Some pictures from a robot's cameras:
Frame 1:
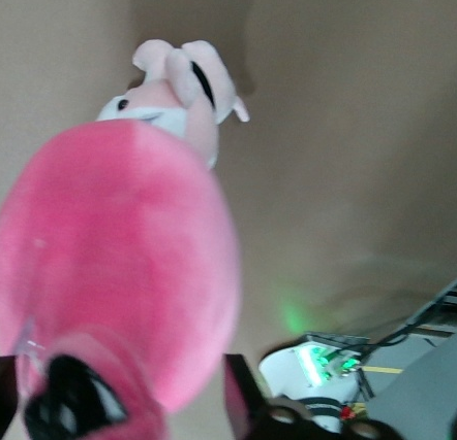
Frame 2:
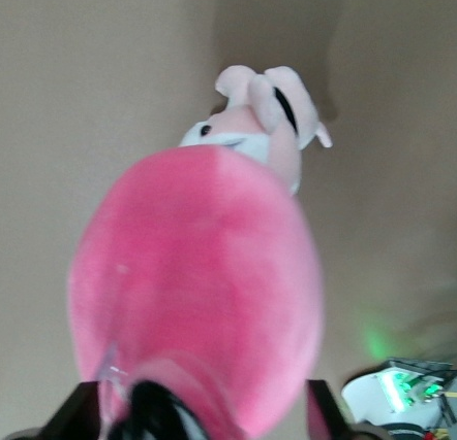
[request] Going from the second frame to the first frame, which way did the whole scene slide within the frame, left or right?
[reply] left
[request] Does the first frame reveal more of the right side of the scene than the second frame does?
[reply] yes
